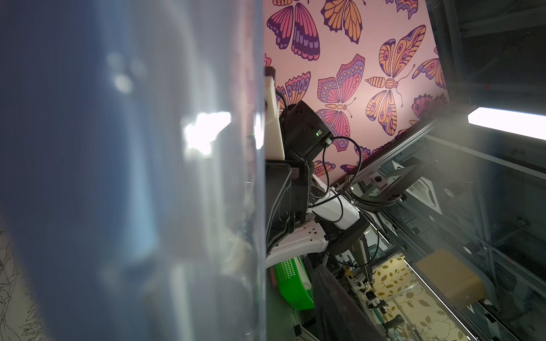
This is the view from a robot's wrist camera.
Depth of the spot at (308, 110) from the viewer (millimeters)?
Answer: 244 mm
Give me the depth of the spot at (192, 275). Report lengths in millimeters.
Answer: 78 mm
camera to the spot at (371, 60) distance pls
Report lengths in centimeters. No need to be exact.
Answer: 62 cm
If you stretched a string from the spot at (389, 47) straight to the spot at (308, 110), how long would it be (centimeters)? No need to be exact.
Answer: 57 cm
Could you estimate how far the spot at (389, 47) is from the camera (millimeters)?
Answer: 606 mm
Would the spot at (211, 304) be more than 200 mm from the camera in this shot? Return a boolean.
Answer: false
